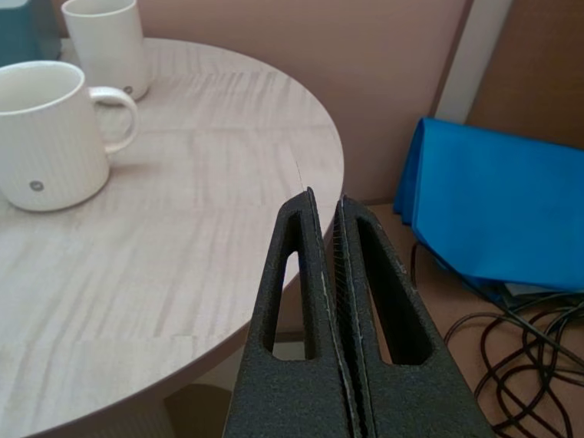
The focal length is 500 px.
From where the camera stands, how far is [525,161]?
0.727m

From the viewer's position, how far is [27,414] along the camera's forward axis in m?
0.267

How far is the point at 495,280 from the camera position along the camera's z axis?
2.209 feet

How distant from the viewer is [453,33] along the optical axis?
0.748 meters

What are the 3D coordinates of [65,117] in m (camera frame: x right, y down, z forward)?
(-0.171, -0.076, 0.366)

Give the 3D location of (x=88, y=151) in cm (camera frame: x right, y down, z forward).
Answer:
(-16.7, -5.5, 39.7)

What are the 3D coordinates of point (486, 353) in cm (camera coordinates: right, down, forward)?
(25.1, 17.5, 62.9)

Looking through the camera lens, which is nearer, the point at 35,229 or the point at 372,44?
the point at 35,229

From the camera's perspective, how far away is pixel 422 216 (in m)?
0.699

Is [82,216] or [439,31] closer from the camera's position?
[82,216]

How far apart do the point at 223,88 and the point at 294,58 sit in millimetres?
223

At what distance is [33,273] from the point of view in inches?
13.93

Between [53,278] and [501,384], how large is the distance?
0.519 m

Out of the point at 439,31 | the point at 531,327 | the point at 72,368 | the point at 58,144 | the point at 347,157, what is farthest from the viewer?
the point at 347,157

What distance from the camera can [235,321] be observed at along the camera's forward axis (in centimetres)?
31.5

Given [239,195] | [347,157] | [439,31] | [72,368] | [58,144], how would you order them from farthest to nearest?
1. [347,157]
2. [439,31]
3. [239,195]
4. [58,144]
5. [72,368]

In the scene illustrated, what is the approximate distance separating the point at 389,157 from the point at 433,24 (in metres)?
0.246

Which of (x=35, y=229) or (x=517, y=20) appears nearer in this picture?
(x=35, y=229)

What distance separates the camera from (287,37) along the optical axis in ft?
2.425

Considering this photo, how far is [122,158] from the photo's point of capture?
46.9 cm

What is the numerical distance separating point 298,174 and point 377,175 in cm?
51.7

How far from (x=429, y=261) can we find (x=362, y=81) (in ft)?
1.010

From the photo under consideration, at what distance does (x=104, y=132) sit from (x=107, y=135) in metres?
0.011
